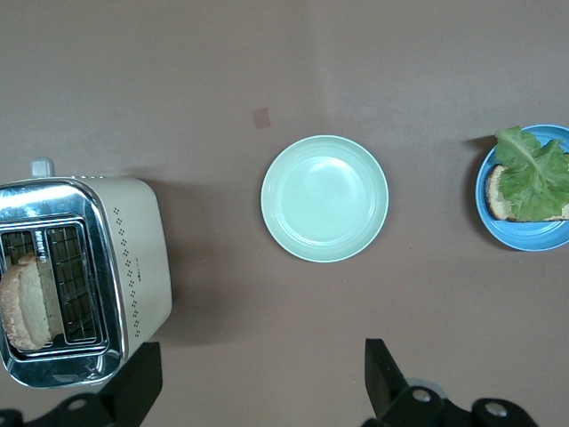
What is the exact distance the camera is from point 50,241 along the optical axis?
0.395 meters

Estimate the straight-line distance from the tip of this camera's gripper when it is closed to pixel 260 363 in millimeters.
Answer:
477

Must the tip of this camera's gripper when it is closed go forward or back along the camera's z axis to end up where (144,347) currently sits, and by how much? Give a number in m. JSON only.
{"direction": "back", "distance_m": 0.023}

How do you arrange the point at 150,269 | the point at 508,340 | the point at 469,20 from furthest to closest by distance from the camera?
the point at 508,340
the point at 469,20
the point at 150,269

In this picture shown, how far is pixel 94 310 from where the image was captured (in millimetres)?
400

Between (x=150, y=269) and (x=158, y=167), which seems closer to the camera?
(x=150, y=269)

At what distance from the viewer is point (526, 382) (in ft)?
1.965

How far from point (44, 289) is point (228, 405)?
376 mm

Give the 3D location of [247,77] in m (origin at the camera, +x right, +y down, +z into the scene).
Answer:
(-0.063, -0.221, 0.545)

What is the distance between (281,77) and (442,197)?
325 mm

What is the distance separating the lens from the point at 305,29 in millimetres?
536

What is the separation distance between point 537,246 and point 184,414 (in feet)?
2.181

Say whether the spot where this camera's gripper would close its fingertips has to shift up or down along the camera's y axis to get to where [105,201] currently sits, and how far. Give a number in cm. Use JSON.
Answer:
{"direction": "up", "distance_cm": 8.1}

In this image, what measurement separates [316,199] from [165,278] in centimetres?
27.1

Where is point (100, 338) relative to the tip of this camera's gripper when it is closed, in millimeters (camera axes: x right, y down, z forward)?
(-212, 82, 242)

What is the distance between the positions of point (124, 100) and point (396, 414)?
1.945 ft

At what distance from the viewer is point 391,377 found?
11.6 centimetres

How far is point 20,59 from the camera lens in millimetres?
544

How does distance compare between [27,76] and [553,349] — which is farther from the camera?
[553,349]

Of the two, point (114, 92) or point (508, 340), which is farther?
point (508, 340)

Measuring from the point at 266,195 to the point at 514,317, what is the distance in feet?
1.548

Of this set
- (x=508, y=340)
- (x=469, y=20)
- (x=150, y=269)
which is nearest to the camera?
(x=150, y=269)

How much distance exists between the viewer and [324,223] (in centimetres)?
56.3

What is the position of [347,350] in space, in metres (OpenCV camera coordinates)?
(0.104, 0.232, 0.595)

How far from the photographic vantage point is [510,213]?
21.33 inches

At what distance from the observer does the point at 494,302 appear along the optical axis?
0.583 meters

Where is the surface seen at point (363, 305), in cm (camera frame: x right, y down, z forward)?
(12.9, 15.0, 58.6)
